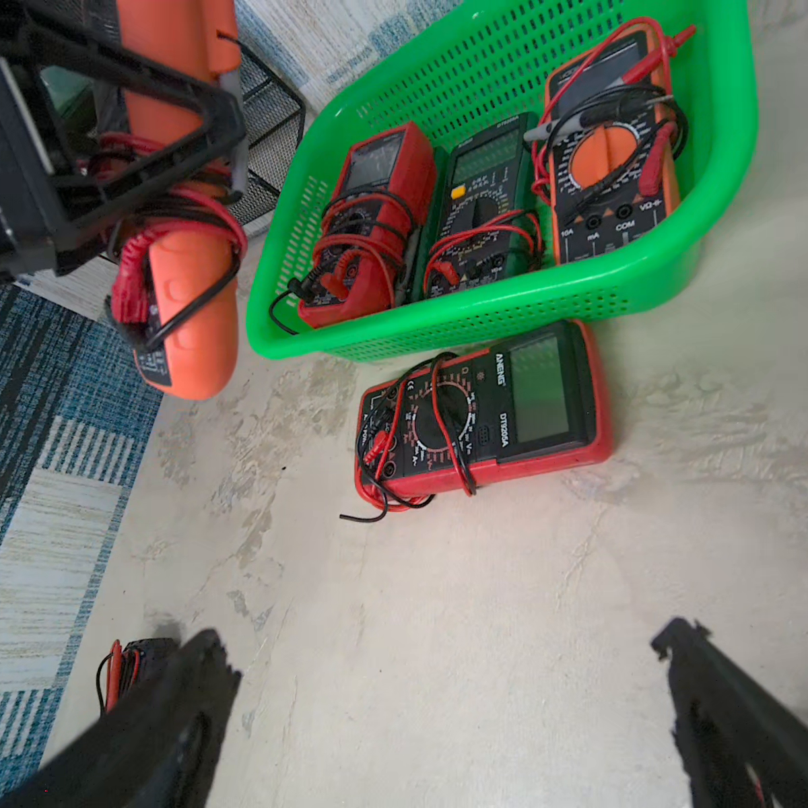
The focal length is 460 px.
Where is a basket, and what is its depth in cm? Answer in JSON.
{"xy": [464, 77], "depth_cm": 39.6}
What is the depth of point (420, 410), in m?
0.33
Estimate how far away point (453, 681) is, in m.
0.29
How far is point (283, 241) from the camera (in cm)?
42.4
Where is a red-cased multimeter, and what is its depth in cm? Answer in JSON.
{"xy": [522, 394], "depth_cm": 28.9}
